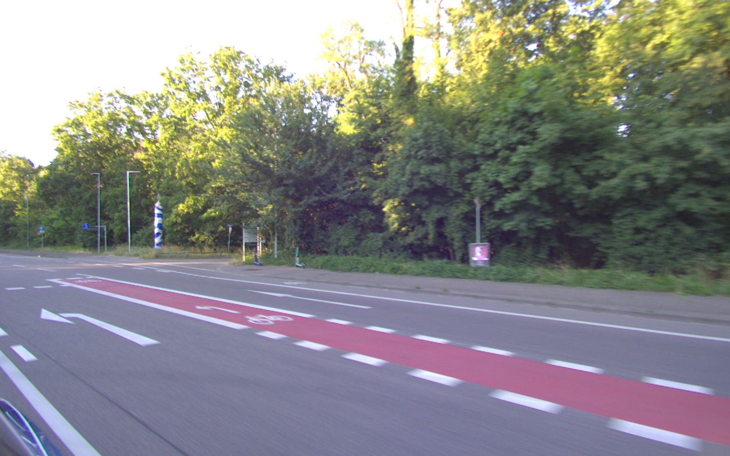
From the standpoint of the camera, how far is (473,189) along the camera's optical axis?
16007mm

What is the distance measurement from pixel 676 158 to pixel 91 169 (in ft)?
171

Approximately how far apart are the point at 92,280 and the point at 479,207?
15.6 meters

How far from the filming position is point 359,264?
18891mm

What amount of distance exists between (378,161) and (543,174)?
10.3 meters

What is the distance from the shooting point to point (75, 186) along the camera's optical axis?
4599cm

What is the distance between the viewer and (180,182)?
42.3 meters

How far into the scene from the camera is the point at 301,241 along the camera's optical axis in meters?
22.5

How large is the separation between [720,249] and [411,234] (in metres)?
10.8

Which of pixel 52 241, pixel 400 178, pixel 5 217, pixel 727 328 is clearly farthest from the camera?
pixel 5 217

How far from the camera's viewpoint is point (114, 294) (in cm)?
1133

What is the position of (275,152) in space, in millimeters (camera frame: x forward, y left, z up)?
(20972, 4666, 3833)

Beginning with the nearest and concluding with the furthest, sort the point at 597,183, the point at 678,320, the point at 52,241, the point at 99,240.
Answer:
the point at 678,320 → the point at 597,183 → the point at 99,240 → the point at 52,241

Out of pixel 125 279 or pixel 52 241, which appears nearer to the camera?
pixel 125 279

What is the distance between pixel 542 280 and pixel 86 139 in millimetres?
53043

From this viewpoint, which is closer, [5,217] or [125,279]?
[125,279]

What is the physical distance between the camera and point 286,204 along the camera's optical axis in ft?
77.7

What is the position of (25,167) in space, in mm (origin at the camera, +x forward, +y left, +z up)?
(75533, 64637, 11234)

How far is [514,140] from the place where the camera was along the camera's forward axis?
48.0 feet

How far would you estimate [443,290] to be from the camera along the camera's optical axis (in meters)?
12.4

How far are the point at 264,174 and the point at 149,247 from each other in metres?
26.3

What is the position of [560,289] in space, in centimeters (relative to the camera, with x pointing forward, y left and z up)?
(1218, -579, -177)

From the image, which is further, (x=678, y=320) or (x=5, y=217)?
(x=5, y=217)
